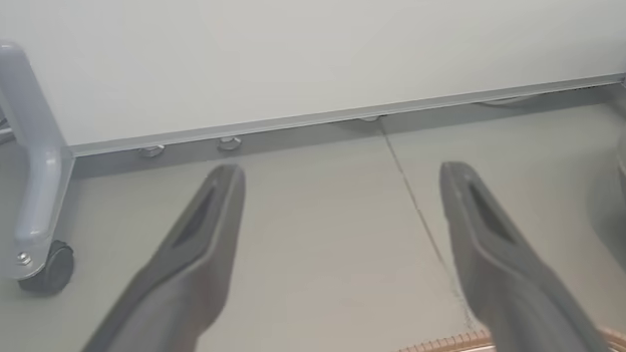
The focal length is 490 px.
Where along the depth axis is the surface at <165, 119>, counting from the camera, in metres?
0.705 metres.
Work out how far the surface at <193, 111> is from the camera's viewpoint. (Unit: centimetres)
70.4 centimetres.
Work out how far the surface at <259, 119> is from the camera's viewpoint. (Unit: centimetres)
73.7 centimetres.
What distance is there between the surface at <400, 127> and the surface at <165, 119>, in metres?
0.391 metres.
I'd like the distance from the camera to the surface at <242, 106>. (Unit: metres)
0.715 metres.
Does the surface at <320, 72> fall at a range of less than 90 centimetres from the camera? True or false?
True.
